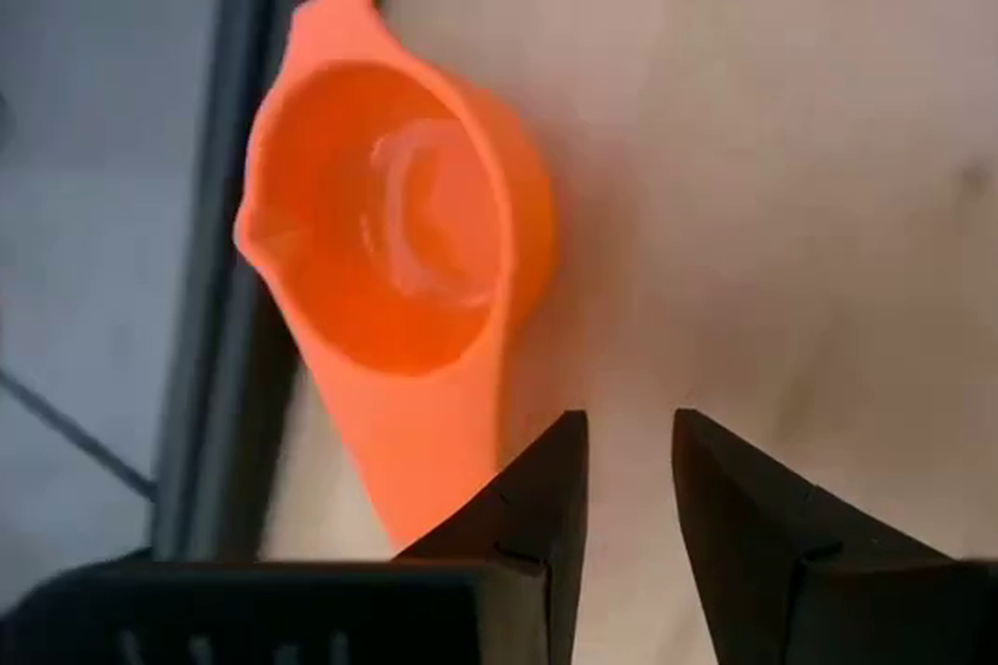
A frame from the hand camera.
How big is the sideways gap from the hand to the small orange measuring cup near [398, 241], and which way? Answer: Left 5.1 cm.
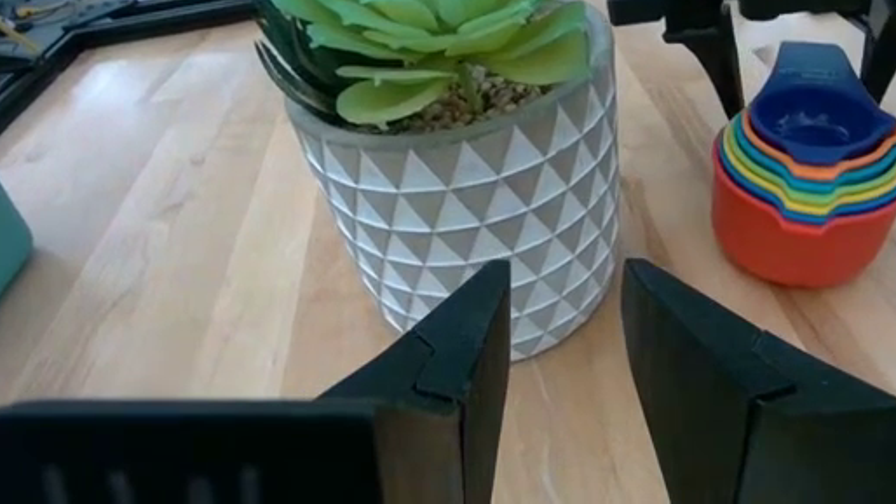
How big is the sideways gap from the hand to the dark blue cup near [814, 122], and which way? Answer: Right 11.6 cm.
